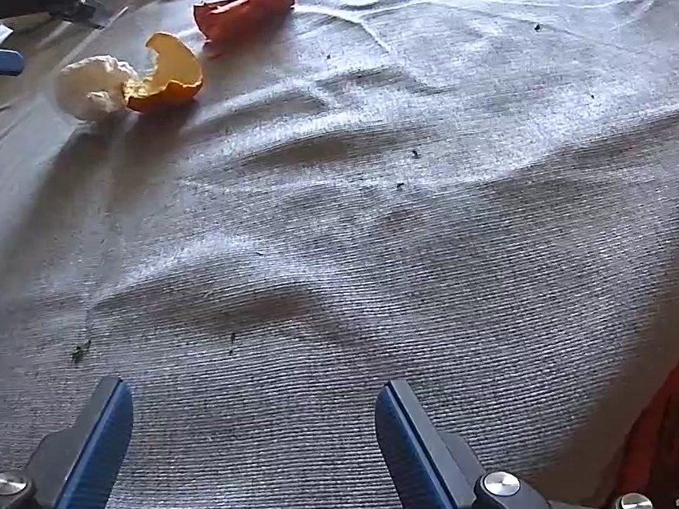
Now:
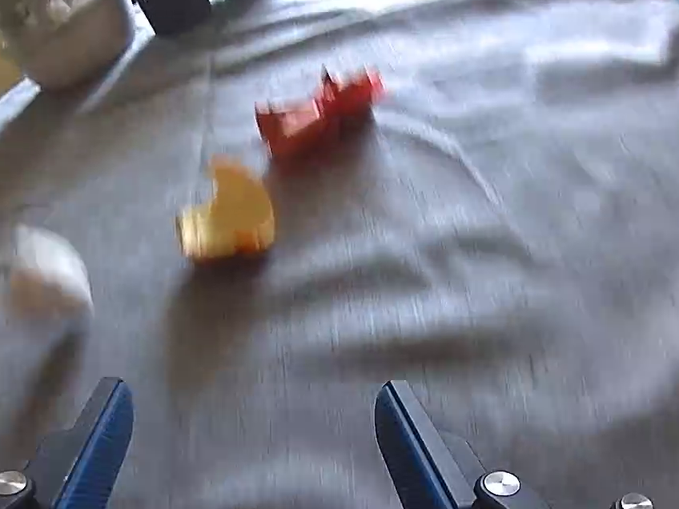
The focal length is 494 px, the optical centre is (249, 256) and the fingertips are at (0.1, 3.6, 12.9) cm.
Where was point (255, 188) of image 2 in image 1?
[188, 55]
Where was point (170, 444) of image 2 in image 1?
[104, 245]
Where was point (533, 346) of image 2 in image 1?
[416, 140]
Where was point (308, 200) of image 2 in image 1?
[232, 65]
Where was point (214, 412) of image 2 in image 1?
[143, 213]
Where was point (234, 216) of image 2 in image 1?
[169, 73]
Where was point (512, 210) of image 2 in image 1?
[403, 54]
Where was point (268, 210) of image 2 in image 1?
[197, 68]
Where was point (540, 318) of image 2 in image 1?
[422, 120]
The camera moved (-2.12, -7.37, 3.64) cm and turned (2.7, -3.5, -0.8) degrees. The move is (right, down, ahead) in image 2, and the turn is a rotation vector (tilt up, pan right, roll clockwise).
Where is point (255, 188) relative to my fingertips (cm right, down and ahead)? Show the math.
Match in image 1: (188, 55)
Lens distortion: too large to triangulate
Depth by eye ≈ 24.4 cm
Right of the camera = (x − centre x) × depth / focal length = (255 − 249) × 24.4 / 494 = 0.3 cm
Down from the camera = (y − centre y) × depth / focal length = (188 − 256) × 24.4 / 494 = -3.4 cm
Offset = (right, down, depth) − fingertips = (0.3, -3.4, 24.4) − (0.1, 3.6, 12.9) = (0.2, -7.0, 11.5) cm
Between the fingers? no
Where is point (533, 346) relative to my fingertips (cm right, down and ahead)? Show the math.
Match in image 1: (416, 140)
Lens distortion: too large to triangulate
Depth by eye ≈ 16.0 cm
Right of the camera ≈ 10.6 cm
Down from the camera ≈ 3.4 cm
Offset = (right, down, depth) − fingertips = (10.6, 3.4, 16.0) − (0.1, 3.6, 12.9) = (10.5, -0.2, 3.1) cm
Between the fingers? no
